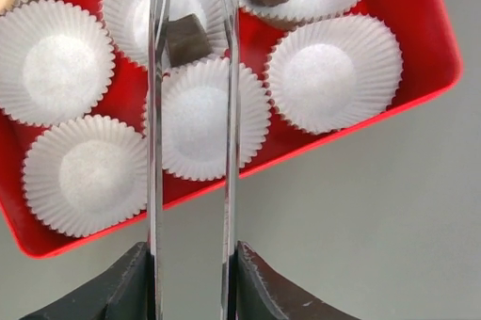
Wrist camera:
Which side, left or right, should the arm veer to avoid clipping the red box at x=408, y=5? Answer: left
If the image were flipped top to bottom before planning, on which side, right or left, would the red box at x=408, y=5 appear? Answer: right
